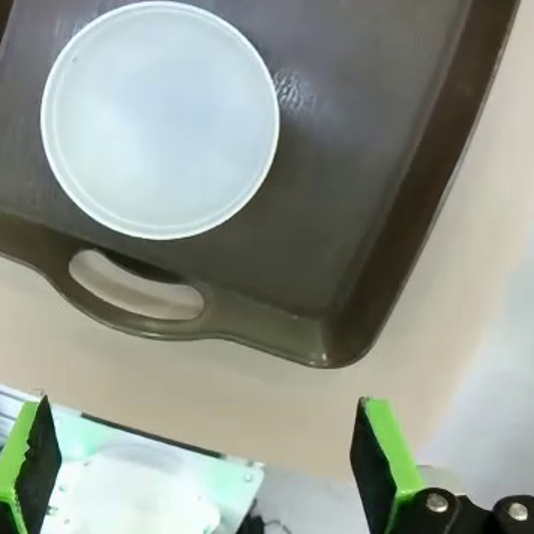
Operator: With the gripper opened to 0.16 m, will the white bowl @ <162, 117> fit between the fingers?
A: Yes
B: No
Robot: A
